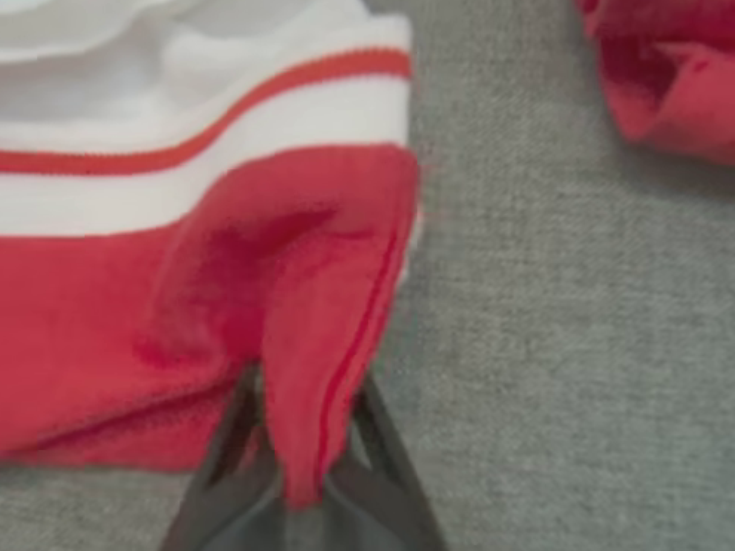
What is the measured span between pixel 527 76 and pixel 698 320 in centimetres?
4.8

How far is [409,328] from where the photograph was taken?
11.0cm

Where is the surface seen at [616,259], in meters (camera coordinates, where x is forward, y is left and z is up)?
(0.115, -0.037, 0.002)

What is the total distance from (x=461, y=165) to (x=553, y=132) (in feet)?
0.05

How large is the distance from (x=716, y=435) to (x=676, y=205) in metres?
0.04

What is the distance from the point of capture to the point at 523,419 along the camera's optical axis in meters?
0.10

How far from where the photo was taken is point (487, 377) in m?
0.11

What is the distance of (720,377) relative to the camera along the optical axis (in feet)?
0.35

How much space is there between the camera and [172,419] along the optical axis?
0.328 ft

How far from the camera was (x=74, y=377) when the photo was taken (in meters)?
0.10

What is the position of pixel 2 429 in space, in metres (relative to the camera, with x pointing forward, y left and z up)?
(0.099, 0.053, -0.022)

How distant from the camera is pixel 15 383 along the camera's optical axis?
0.10 metres

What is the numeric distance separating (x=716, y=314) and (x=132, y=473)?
0.287 feet

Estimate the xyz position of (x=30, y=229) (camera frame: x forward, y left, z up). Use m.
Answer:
(0.111, 0.054, 0.007)

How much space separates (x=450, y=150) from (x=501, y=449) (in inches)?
1.92

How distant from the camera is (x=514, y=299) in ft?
0.37

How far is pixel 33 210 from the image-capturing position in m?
0.11
